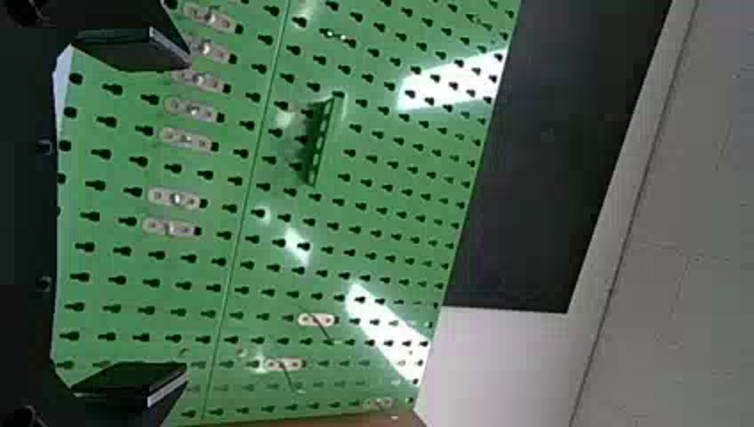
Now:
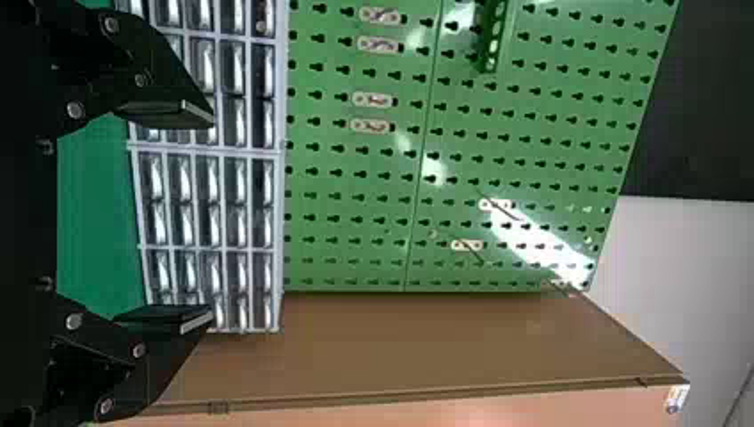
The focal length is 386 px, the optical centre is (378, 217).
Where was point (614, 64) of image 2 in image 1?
[433, 189]
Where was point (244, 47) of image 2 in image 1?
out of view
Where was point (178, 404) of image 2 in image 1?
out of view
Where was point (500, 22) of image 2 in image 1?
[322, 138]
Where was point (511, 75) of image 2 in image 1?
[336, 189]
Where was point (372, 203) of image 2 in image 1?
[165, 318]
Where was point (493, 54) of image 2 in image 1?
[315, 168]
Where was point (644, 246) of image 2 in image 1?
[468, 353]
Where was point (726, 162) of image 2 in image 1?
[528, 277]
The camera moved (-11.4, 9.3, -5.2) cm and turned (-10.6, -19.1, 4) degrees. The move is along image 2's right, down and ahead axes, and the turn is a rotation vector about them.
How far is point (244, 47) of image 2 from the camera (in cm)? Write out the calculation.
Same point in image 1: out of view, so can't triangulate
Depth by eye ≈ 58.4 cm
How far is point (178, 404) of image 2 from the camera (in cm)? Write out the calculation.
Same point in image 1: out of view, so can't triangulate
Depth by eye ≈ 61.7 cm
